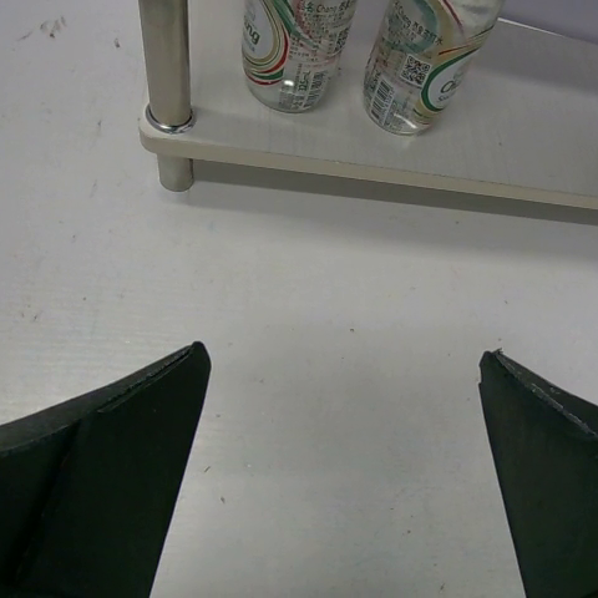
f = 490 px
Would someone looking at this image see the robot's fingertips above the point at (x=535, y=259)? No
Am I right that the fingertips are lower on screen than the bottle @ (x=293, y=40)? Yes
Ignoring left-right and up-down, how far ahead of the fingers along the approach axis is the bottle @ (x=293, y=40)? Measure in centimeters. Approximately 21.7 centimeters
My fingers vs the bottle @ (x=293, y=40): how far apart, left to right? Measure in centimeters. Left 3.7 centimeters
